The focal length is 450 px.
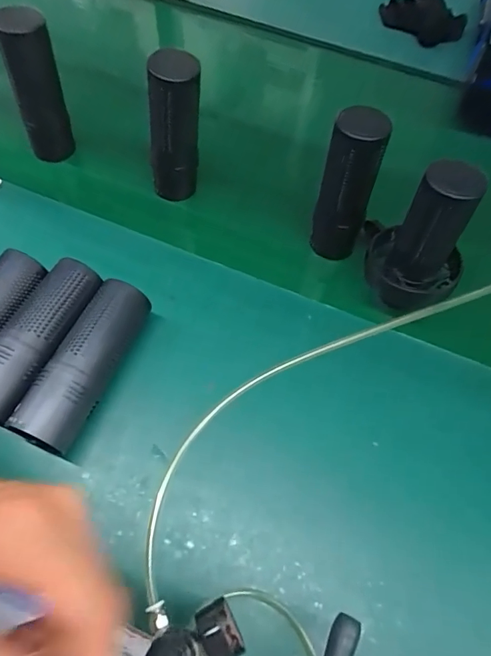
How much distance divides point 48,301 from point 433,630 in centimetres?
44.9

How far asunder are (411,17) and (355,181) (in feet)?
2.134

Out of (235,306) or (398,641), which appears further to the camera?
(235,306)

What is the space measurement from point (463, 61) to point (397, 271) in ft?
2.100

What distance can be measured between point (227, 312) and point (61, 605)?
0.375 metres

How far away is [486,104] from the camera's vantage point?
696 millimetres

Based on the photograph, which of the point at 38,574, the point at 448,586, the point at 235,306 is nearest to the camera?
the point at 38,574

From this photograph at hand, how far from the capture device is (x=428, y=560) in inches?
16.03

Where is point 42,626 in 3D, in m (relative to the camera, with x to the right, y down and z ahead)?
(-0.067, 0.098, 0.148)

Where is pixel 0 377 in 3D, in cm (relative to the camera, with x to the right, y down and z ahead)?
(-21.2, 4.3, 39.2)

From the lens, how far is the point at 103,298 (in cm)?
43.4

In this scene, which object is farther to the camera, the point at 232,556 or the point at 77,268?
the point at 77,268

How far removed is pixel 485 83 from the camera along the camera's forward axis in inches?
26.38

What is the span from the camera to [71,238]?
1.727 feet

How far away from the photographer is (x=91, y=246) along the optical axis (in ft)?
1.720

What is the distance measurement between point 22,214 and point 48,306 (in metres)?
0.182

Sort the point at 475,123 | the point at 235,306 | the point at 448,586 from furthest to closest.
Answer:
the point at 475,123, the point at 235,306, the point at 448,586

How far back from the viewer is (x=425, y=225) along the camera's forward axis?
425 millimetres

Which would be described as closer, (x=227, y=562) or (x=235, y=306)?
(x=227, y=562)

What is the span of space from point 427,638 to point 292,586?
121 mm

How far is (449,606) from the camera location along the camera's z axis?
39.8 cm

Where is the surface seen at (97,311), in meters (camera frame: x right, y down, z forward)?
(-0.140, -0.015, 0.428)

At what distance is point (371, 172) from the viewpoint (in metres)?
0.445
